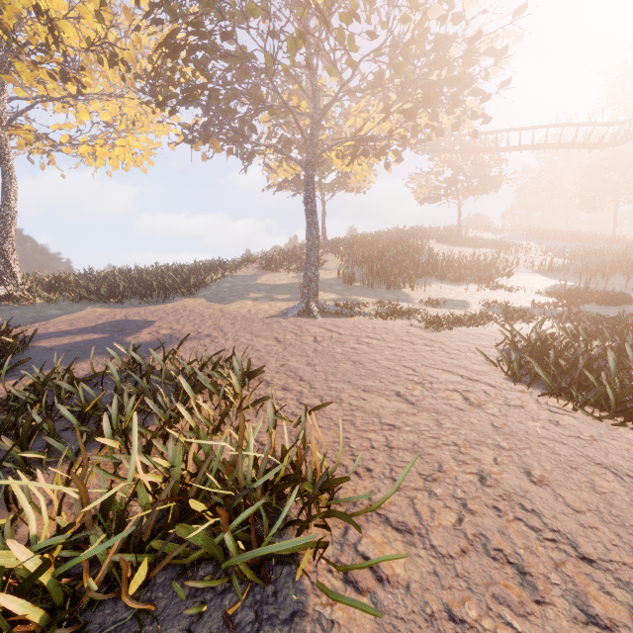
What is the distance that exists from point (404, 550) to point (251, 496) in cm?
159

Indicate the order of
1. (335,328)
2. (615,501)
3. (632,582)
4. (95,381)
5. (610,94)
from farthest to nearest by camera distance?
(610,94) > (335,328) > (95,381) > (615,501) > (632,582)

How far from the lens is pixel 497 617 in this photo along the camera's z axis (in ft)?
8.64

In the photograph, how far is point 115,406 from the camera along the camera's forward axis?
14.8 feet

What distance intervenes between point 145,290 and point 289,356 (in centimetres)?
1070

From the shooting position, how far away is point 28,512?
2586 millimetres

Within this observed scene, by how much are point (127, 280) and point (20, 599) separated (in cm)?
1877

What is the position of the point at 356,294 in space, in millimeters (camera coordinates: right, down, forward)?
(2201, -1223, 17391)

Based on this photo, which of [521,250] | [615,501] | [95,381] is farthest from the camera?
[521,250]

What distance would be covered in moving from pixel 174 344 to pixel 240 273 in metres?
14.6

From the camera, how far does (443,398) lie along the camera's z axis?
6.26 m

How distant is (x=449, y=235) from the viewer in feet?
116

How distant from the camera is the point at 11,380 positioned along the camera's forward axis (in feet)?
23.2

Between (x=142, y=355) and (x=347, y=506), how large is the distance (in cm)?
733

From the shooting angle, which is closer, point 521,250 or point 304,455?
point 304,455

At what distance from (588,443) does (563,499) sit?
1.61 m

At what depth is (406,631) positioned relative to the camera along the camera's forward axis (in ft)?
8.20

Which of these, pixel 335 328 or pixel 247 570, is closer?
pixel 247 570

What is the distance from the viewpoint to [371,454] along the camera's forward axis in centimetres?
448

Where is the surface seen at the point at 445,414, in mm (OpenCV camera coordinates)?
(2288, 1744, 5609)

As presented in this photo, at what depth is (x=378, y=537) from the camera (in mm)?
3219

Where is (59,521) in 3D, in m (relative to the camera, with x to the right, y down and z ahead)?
(-2.36, 1.89, 2.91)

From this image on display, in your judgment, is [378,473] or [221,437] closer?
[378,473]
